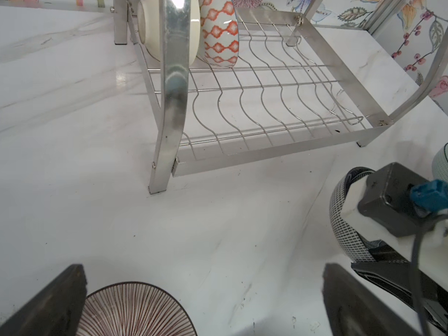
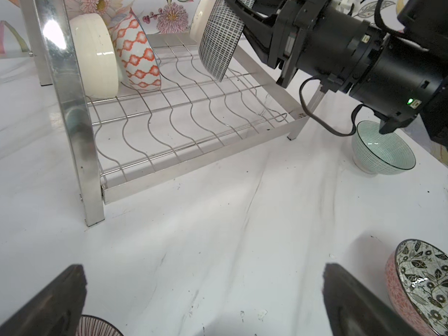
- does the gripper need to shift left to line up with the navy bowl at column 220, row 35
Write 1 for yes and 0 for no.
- 0
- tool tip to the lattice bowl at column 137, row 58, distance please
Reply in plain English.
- Something like 32.1 centimetres.
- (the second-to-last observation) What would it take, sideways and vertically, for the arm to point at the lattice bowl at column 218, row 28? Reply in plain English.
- About 2.3 centimetres to the right and 6.3 centimetres up.
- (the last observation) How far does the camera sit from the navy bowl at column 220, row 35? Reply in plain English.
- About 27.1 centimetres.
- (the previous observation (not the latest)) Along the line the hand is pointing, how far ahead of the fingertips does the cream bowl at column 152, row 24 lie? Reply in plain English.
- 28.1 centimetres ahead.
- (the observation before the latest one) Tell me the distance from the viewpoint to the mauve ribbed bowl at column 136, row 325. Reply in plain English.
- I'd estimate 20.9 centimetres.
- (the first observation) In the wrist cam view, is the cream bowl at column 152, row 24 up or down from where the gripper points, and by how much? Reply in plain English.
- The cream bowl at column 152, row 24 is 6.8 centimetres up.
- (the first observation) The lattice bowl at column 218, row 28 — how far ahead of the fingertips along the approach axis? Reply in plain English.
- About 29.9 centimetres along the axis.
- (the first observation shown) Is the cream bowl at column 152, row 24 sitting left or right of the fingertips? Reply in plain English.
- Left, I think.
